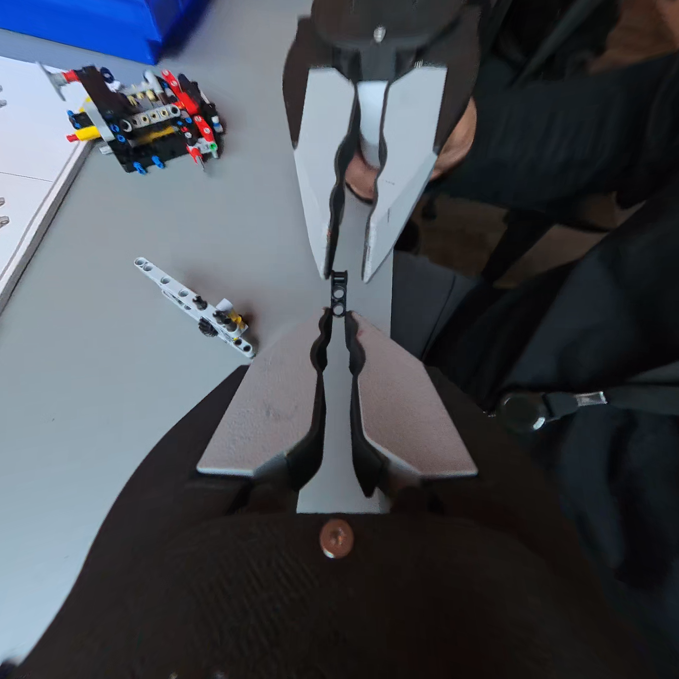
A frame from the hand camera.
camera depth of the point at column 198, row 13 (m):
0.340
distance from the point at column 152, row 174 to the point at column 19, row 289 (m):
0.137
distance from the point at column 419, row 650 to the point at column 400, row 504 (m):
0.021
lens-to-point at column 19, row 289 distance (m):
0.204
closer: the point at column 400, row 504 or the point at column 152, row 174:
point at column 400, row 504
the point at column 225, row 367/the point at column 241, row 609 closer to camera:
point at column 241, row 609
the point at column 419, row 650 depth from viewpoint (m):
0.039
